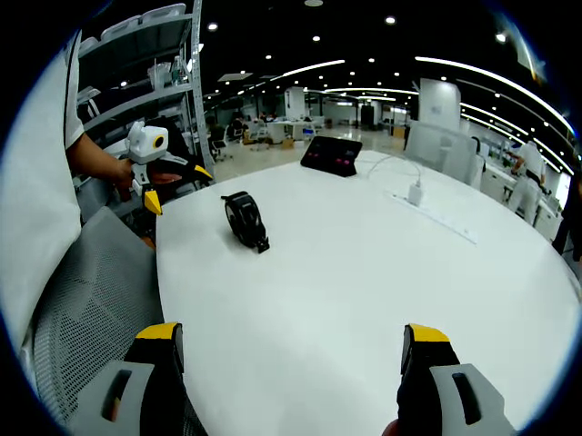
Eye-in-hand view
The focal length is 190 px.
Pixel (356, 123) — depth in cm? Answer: About 465.6 cm.
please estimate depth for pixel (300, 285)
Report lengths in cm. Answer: 26.1 cm or so.
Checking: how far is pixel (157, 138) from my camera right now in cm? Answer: About 25.8 cm.
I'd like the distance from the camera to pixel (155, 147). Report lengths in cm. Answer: Depth: 26.5 cm.
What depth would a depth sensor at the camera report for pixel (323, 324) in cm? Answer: 21.0 cm.
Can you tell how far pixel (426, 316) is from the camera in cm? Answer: Its depth is about 19.8 cm.
